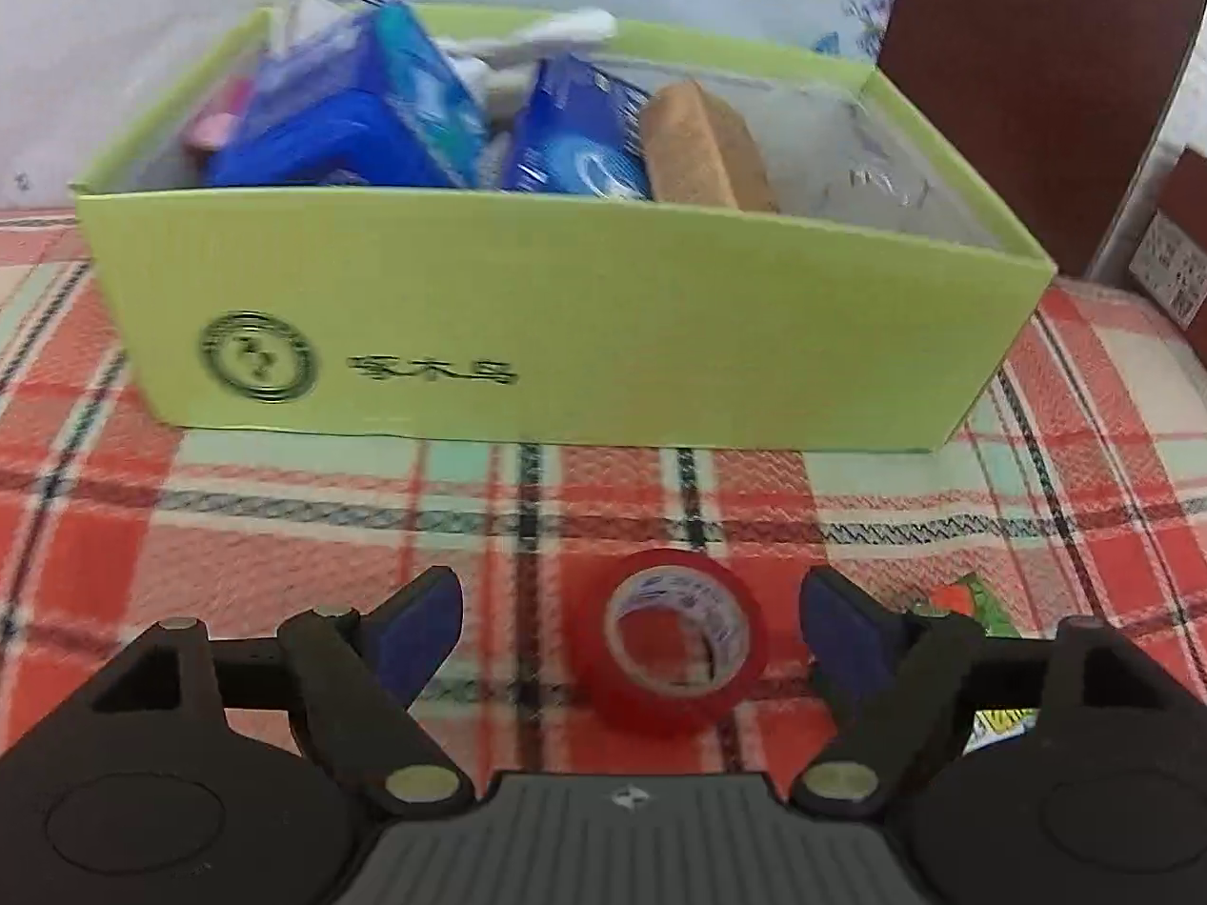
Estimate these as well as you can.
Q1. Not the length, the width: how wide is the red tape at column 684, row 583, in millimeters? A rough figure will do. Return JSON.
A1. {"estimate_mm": 47}

